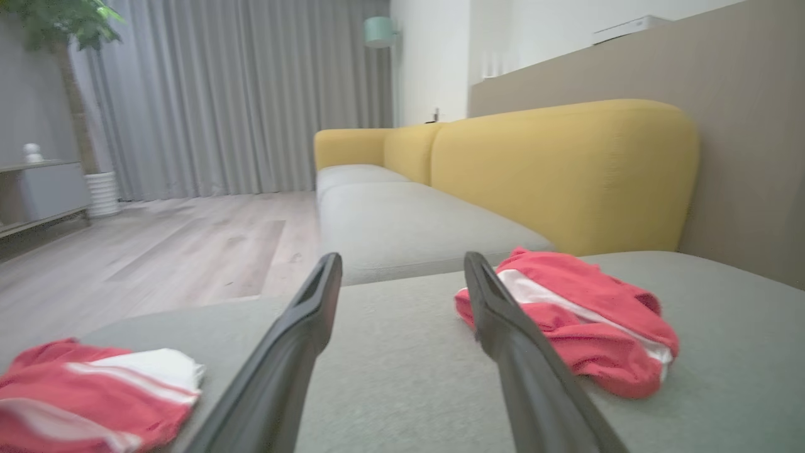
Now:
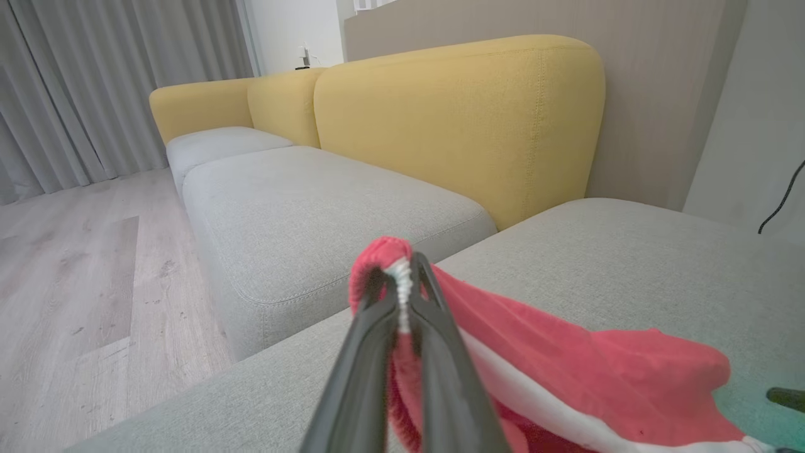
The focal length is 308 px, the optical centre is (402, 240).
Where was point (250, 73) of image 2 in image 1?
[391, 123]
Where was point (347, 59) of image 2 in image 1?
[468, 116]
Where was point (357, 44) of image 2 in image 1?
[480, 105]
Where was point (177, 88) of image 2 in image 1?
[335, 131]
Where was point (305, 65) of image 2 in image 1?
[434, 120]
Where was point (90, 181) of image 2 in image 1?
[260, 191]
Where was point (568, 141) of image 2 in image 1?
[646, 194]
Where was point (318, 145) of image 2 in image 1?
[429, 183]
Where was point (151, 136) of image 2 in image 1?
[308, 165]
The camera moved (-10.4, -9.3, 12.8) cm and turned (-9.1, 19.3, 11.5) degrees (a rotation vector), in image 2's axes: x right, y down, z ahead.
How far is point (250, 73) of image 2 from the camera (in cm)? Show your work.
Same point in image 1: (391, 123)
Lens distortion: small
Without the rotation = (391, 123) rotated by (9.1, -19.3, -11.5) degrees = (243, 66)
Shift in x = 243 - 250 = -7 px, too small to triangulate
Depth by eye ~ 299.8 cm
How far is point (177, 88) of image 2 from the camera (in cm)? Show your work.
Same point in image 1: (335, 131)
Lens distortion: small
Without the rotation = (335, 131) rotated by (9.1, -19.3, -11.5) degrees = (169, 80)
Shift in x = 169 - 177 = -8 px, too small to triangulate
Depth by eye ~ 209.8 cm
